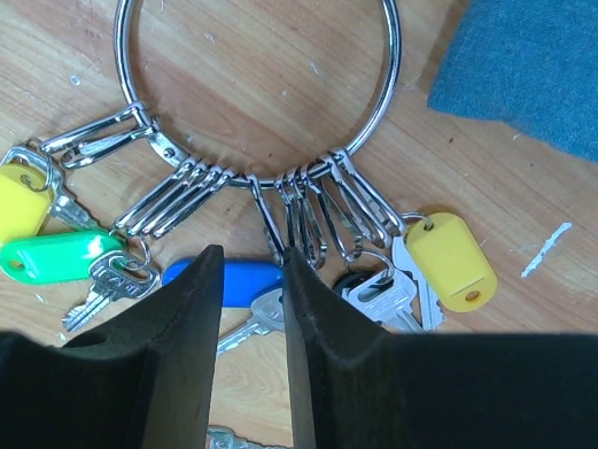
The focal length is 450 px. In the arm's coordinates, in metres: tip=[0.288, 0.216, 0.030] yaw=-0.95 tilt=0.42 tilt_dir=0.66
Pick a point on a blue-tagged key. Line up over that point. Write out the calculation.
Blue-tagged key: at (247, 277)
Going straight down, the gripper lands at: (254, 234)
Offset right in the picture ≈ -0.004 m
Offset up in the picture ≈ -0.017 m
Picture right, in the arm's axes = (cos(yaw), sin(yaw)) = (cos(-0.95), sin(-0.95)) = (0.582, -0.813)
Picture up, in the arm's axes = (-sin(yaw), cos(yaw)) = (0.813, 0.582)
Move = offset right × picture right + offset up × picture up = -0.004 × (0.582, -0.813) + (-0.017) × (0.813, 0.582) = (-0.016, -0.007) m
New position = tip + move = (0.288, 0.216) + (-0.016, -0.007) = (0.272, 0.209) m
Distance to move = √((-0.016)² + (-0.007)²) = 0.017 m
Lined up to begin with (within 0.02 m)? 0.017 < 0.02, so yes
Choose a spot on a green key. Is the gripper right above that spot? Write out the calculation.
Green key: at (53, 258)
Going straight down, the gripper lands at: (254, 234)
Offset right in the picture ≈ -0.075 m
Offset up in the picture ≈ -0.008 m
Picture right, in the arm's axes = (cos(yaw), sin(yaw)) = (cos(-0.95), sin(-0.95)) = (0.582, -0.813)
Picture up, in the arm's axes = (-sin(yaw), cos(yaw)) = (0.813, 0.582)
Move = offset right × picture right + offset up × picture up = -0.075 × (0.582, -0.813) + (-0.008) × (0.813, 0.582) = (-0.050, 0.056) m
New position = tip + move = (0.288, 0.216) + (-0.050, 0.056) = (0.238, 0.272) m
Distance to move = √((-0.050)² + 0.056²) = 0.075 m
Lined up (within 0.02 m)? 0.075 ≥ 0.02, so no
